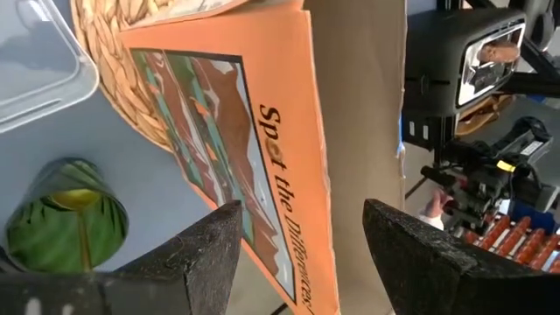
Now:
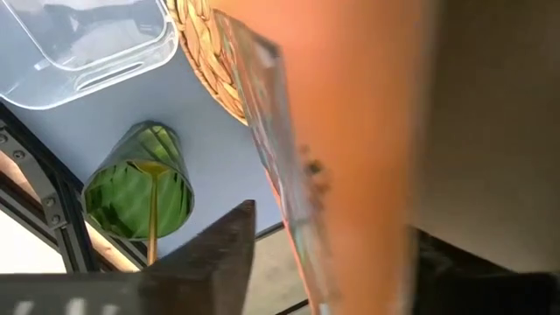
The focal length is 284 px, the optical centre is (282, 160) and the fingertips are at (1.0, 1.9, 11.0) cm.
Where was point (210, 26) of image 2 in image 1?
[124, 64]
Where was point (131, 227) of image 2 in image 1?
[59, 263]
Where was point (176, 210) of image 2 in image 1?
[109, 237]
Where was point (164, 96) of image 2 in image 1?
[82, 132]
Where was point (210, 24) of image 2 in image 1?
[124, 62]
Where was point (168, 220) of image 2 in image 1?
[102, 247]
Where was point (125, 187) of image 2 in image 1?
[45, 228]
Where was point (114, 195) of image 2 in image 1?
[33, 237]
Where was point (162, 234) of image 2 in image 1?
[97, 262]
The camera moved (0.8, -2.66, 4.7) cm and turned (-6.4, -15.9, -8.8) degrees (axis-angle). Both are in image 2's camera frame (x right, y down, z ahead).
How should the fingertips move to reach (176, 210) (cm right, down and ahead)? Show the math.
Same point in image 1: (109, 237)
Lens distortion: small
Without the rotation = (109, 237) rotated by (6.4, 15.9, 8.8) degrees = (199, 179)
Parallax in y = 179 - 210 = -31 px
Pixels from centre = 179 - 160 = 19 px
Depth = (focal length · move down - pixels from centre · move ahead) / parallax = (284 · (-2.66) - 19 · 4.7) / (-31) = (-755.44 - 89.3) / (-31) = -844.74 / (-31) = 27.2 cm
Right of the camera = (x - centre x) · depth / focal length = (176 - 282) · 27.2 / 284 = -10.2 cm
Down from the camera = (y - centre y) · depth / focal length = (210 - 160) · 27.2 / 284 = 4.8 cm
Offset = (right, down, depth) - fingertips = (-10.2, 4.8, 27.2) - (1.0, 1.9, 11.0) = (-11.2, 2.9, 16.2) cm
Between the fingers? no
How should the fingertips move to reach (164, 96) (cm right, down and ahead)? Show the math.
Same point in image 1: (82, 132)
Lens distortion: small, but the parallax is too slight for a reliable depth
Depth by eye ≈ 31.0 cm
Right of the camera = (x - centre x) · depth / focal length = (164 - 282) · 31.0 / 284 = -12.9 cm
Down from the camera = (y - centre y) · depth / focal length = (96 - 160) · 31.0 / 284 = -7.0 cm
Offset = (right, down, depth) - fingertips = (-12.9, -7.0, 31.0) - (1.0, 1.9, 11.0) = (-13.9, -8.9, 20.0) cm
Between the fingers? no
